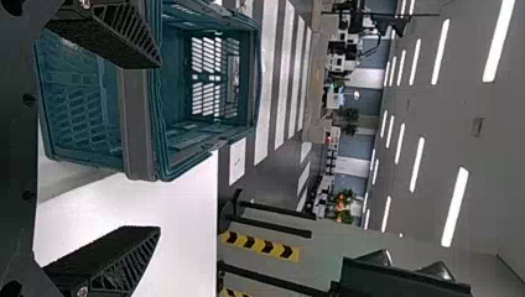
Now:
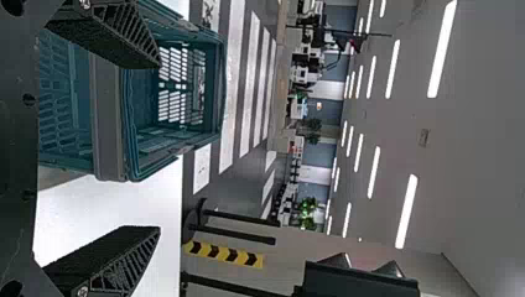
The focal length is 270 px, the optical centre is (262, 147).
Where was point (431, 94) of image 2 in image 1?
[487, 78]
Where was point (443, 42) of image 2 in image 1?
[505, 18]
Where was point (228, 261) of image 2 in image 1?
[263, 253]
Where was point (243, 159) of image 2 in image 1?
[277, 150]
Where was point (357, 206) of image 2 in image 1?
[397, 199]
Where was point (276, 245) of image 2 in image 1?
[312, 238]
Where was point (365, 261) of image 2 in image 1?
[407, 258]
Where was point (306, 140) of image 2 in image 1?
[342, 131]
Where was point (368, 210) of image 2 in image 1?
[410, 205]
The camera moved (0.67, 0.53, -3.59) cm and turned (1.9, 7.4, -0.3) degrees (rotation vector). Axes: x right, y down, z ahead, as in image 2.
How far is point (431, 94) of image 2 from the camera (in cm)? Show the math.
Match in image 1: (487, 78)
Lens distortion: small
Without the rotation = (487, 78) rotated by (-1.9, -7.4, 0.3) degrees = (432, 94)
Shift in x = 432 - 431 = 1 px, too small to triangulate
Depth by eye ~ 377.9 cm
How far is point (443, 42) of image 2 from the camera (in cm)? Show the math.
Match in image 1: (505, 18)
Lens distortion: small
Without the rotation = (505, 18) rotated by (-1.9, -7.4, 0.3) degrees = (446, 42)
Shift in x = 446 - 443 = 3 px, too small to triangulate
Depth by eye ~ 360.4 cm
